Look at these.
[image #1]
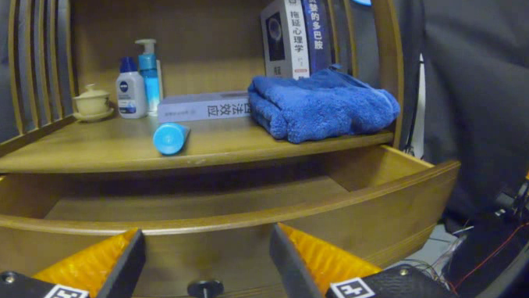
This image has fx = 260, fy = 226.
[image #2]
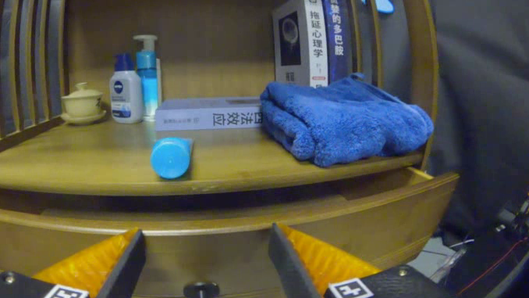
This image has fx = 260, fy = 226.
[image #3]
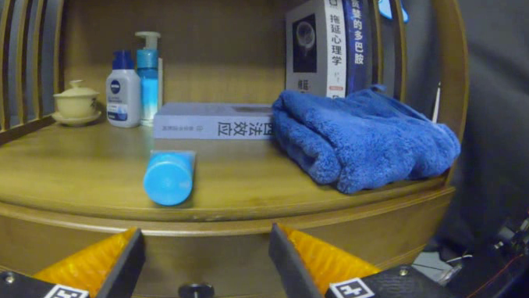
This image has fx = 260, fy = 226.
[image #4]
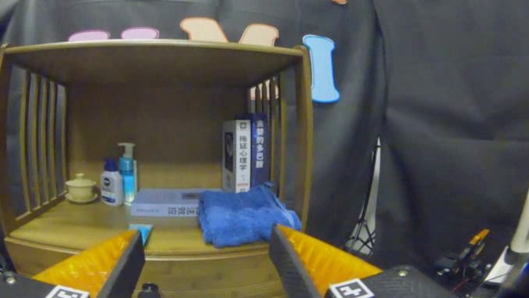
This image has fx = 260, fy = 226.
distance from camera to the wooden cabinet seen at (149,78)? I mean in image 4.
approx. 58.3cm

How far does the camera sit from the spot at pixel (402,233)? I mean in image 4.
approx. 109.4cm

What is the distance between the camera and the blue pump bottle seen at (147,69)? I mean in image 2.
approx. 40.1cm

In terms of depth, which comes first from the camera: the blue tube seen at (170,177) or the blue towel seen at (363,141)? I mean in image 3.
the blue tube

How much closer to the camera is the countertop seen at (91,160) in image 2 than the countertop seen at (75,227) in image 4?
16.7cm

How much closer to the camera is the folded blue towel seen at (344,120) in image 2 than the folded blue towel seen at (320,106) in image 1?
4.6cm

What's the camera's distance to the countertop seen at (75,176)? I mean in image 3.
approx. 17.5cm

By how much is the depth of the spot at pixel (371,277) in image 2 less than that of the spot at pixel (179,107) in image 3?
31.4cm

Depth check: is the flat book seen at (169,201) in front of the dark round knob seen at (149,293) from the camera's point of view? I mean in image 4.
nope

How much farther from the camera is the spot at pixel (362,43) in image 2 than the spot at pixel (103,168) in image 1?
13.3cm

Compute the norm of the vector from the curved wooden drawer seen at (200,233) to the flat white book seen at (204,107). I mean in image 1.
approx. 31.6cm

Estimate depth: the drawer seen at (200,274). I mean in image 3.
approx. 15.1cm

